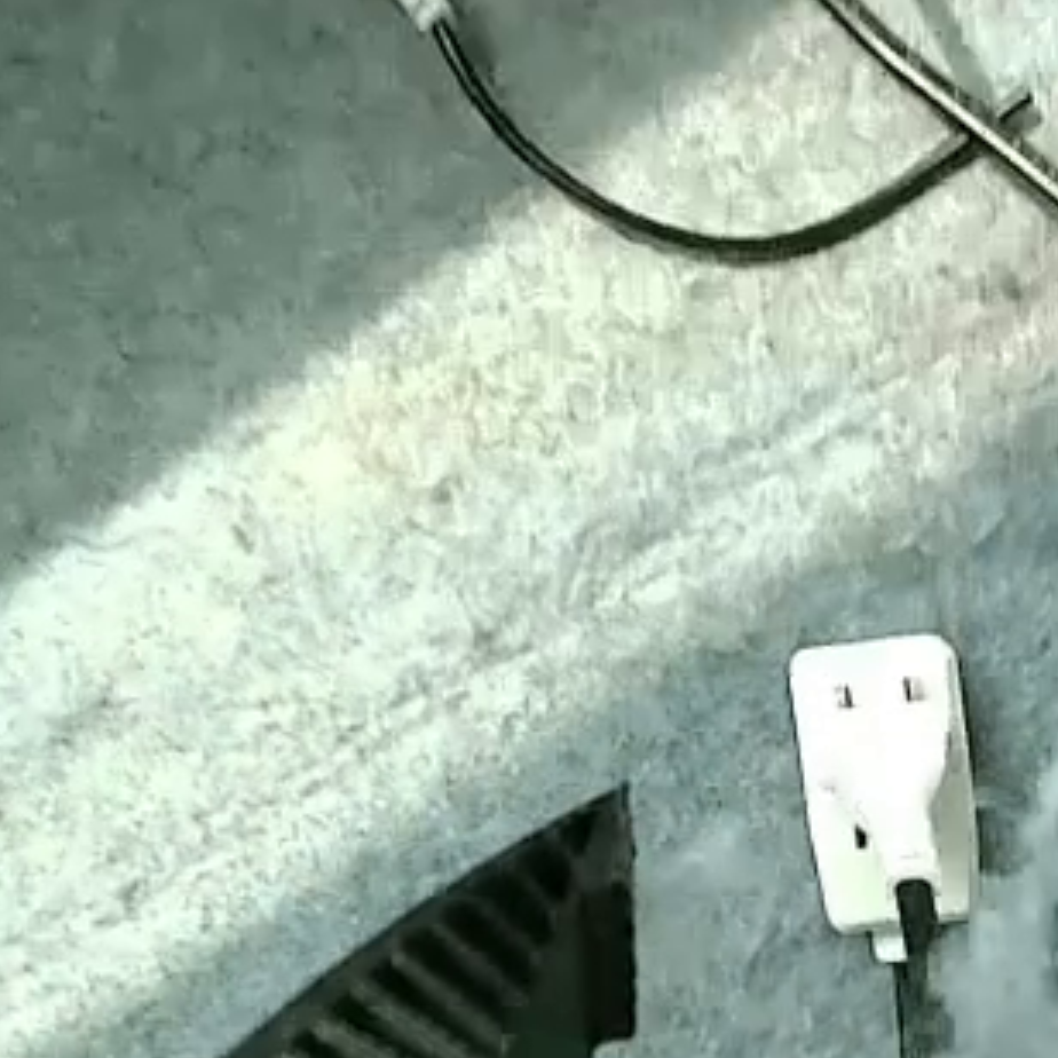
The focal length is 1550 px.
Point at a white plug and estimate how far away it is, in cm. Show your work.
Location: (877, 705)
Edges: (808, 810), (972, 791)
Size in the image = √((972 − 808)² + (810 − 791)²) = 165 px
Physical size ≈ 3.0 cm
Distance = focal length × physical size ÷ size in the image = 1550 × 3.0 ÷ 165 = 28.2 cm
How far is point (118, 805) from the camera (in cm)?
29.4
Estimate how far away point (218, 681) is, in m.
0.292
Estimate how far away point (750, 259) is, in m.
0.283
